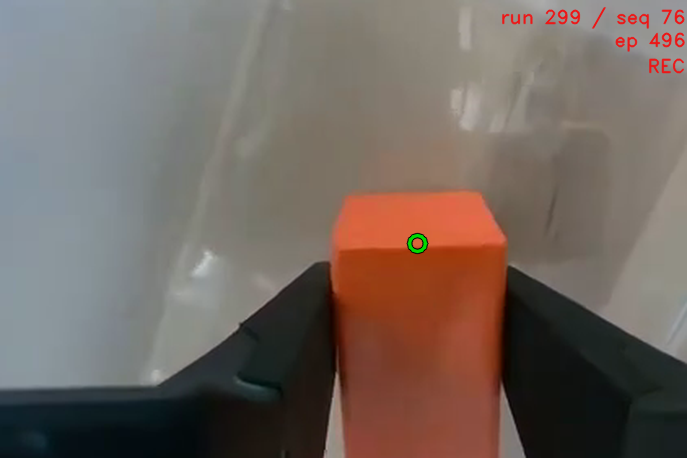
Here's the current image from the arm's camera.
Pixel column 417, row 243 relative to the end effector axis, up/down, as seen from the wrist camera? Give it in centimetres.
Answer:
up by 1.9 cm
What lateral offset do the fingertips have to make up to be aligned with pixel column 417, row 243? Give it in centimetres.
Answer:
left by 0.4 cm
